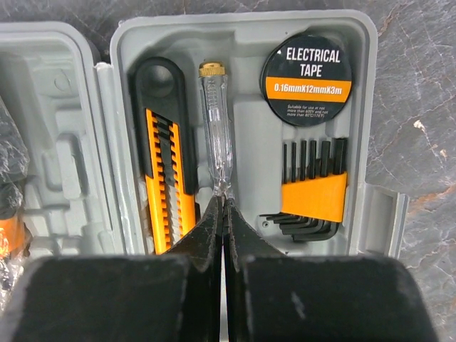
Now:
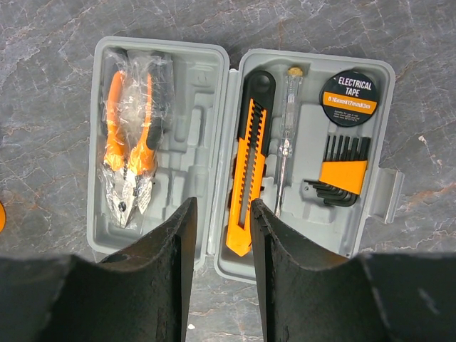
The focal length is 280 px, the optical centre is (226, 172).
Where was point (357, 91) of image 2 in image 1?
[318, 68]
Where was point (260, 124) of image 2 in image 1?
[173, 148]
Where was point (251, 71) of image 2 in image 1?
[135, 61]
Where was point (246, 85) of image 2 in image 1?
[133, 85]
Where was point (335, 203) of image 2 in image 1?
[308, 238]
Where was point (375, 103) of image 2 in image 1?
[348, 83]
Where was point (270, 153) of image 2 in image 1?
[201, 186]
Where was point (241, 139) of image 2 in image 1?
[147, 177]
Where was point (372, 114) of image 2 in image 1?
[346, 101]
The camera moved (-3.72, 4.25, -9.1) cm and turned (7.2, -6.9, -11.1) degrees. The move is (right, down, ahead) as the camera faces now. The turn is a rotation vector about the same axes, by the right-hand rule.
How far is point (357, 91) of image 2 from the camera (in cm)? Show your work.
In image 1: (318, 68)
Lens distortion: small
Without the rotation = (318, 68) rotated by (-7.2, 6.9, 11.1) degrees = (369, 125)
Disparity in y = 125 - 91 = 34 px
Pixels from centre = 125 - 172 = -47 px
Depth = (focal length · move down - pixels from centre · move ahead) / disparity = (280 · 4.25 - (-47) · (-9.1)) / 34 = (1190 - 427.7) / 34 = 762.3 / 34 = 22.4 cm
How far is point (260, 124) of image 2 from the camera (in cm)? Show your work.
In image 1: (173, 148)
Lens distortion: small
Without the rotation = (173, 148) rotated by (-7.2, 6.9, 11.1) degrees = (209, 177)
Disparity in y = 177 - 124 = 53 px
Pixels from centre = 177 - 172 = 5 px
Depth = (focal length · move down - pixels from centre · move ahead) / disparity = (280 · 4.25 - 5 · (-9.1)) / 53 = (1190 - (-45.5)) / 53 = 1235.5 / 53 = 23.3 cm
